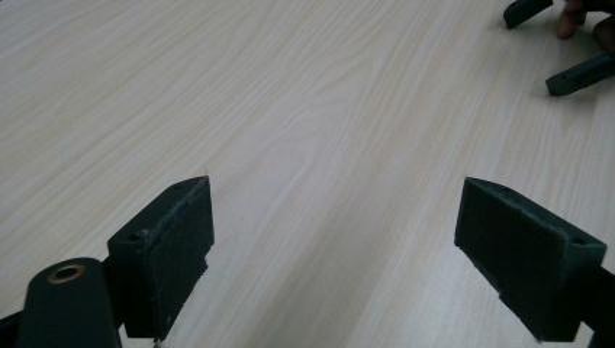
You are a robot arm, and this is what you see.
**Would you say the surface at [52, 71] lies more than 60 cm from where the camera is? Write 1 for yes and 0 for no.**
0

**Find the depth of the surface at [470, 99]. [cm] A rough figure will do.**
Close to 27 cm.

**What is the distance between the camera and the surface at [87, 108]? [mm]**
Maybe 252 mm.

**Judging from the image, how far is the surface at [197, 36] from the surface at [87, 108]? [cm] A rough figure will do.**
Best guess: 12 cm.

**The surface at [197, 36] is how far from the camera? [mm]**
302 mm or so.

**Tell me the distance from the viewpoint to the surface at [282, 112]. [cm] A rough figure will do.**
That's 26 cm.

